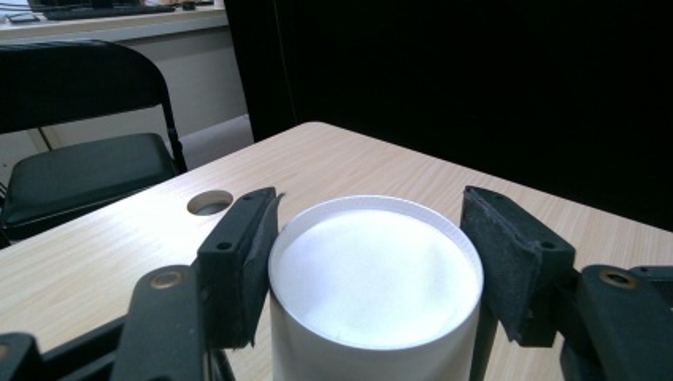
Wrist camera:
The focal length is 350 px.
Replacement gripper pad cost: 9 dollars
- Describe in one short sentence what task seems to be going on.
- A gripper seems to be grasping or placing a white cylindrical object at a table.
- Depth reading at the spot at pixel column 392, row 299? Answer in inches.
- 3.1 inches.
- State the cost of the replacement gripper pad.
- 9 dollars
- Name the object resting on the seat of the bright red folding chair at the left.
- The chair is black, and its seat looks empty.
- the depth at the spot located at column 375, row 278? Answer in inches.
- 3.3 inches.
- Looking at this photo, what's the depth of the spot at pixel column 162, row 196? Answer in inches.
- 15.7 inches.
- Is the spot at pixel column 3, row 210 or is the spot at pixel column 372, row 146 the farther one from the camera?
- The spot at pixel column 3, row 210.
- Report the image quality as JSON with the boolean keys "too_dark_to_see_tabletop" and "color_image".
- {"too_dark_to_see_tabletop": false, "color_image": true}
